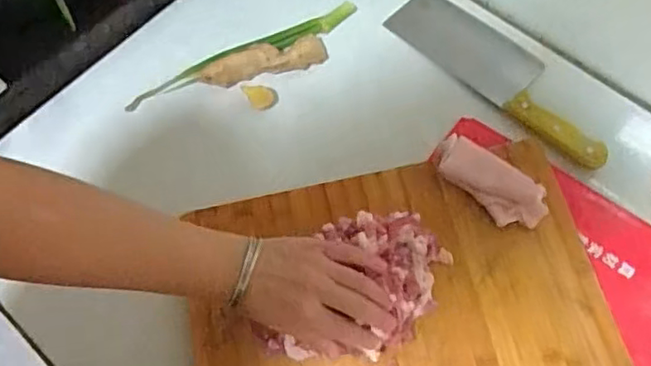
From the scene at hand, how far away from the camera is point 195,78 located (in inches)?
27.50

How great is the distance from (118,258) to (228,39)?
15.31 inches

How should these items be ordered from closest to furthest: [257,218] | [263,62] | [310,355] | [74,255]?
[74,255]
[310,355]
[257,218]
[263,62]

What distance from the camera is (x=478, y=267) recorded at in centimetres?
57.0

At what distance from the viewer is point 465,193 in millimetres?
594

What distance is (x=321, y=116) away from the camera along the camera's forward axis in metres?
0.704

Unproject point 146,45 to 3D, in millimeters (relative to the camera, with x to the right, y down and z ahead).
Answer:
(-213, -163, 740)

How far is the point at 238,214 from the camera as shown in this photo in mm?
614

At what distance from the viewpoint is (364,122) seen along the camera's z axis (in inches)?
27.65

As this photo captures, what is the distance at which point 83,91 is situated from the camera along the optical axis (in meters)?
0.715

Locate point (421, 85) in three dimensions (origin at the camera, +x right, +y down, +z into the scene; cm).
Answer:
(11.1, -11.2, 71.4)

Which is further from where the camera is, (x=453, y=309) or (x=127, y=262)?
(x=453, y=309)

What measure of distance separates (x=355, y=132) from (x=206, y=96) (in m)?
0.173

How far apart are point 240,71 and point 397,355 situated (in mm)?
354

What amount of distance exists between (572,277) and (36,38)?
61.9cm

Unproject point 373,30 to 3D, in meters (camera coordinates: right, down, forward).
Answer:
(0.056, -0.180, 0.733)

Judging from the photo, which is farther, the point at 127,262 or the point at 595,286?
the point at 595,286

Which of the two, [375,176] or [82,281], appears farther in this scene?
[375,176]

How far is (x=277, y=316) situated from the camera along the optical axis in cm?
48.3

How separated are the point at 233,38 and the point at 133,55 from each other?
0.120 meters

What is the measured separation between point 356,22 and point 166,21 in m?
0.231

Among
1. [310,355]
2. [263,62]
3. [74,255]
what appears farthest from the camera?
[263,62]

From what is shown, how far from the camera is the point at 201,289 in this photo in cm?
46.2
